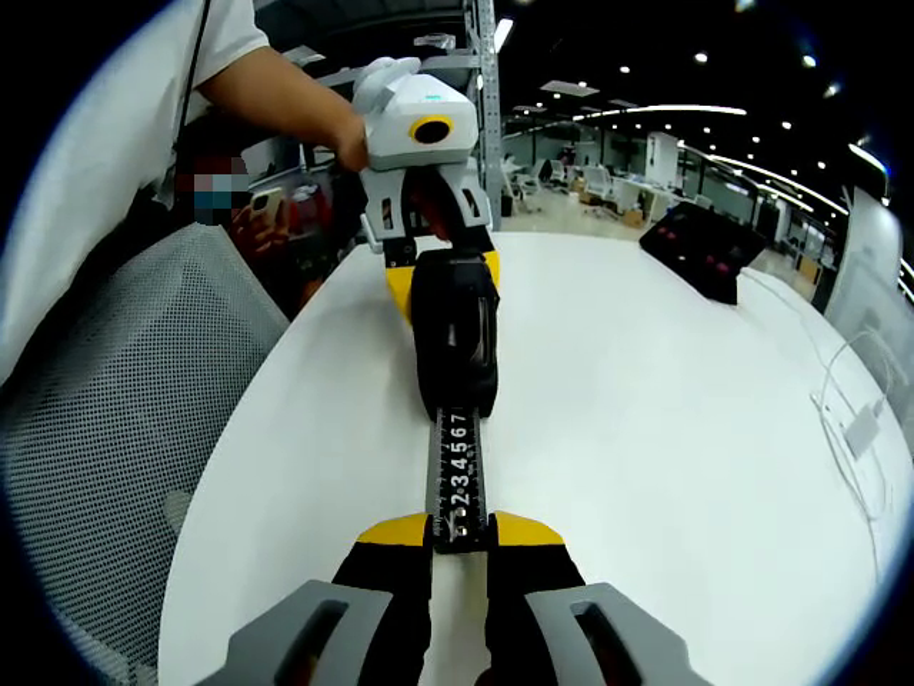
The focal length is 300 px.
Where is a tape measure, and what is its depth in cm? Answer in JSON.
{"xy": [459, 503], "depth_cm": 11.8}
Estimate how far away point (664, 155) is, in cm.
322.5
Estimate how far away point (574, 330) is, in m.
0.237
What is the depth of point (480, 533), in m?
0.108
